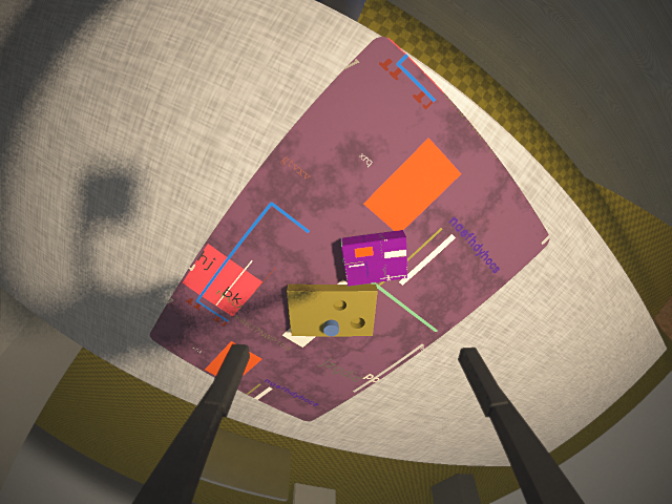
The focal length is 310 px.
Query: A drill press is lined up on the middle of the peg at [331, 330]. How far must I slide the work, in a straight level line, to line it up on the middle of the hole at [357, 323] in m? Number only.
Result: 0.026
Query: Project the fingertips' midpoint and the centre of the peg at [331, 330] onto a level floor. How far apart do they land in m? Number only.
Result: 0.105
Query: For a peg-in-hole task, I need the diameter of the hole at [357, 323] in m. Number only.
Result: 0.015
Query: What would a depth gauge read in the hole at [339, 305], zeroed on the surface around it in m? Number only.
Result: 0.006
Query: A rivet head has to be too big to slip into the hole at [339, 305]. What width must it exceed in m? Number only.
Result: 0.013
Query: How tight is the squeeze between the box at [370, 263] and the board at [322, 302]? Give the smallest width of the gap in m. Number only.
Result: 0.008
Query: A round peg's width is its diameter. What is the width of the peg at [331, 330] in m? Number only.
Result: 0.015
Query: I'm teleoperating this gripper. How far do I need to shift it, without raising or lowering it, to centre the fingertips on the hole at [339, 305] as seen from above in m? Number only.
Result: 0.078
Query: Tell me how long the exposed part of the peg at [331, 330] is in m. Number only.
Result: 0.008
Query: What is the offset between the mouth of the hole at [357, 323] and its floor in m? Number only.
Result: 0.008
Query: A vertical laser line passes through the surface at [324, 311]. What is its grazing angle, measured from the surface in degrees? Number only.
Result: 90
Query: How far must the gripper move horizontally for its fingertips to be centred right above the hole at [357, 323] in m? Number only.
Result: 0.103
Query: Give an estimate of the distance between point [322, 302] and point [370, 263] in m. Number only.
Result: 0.062
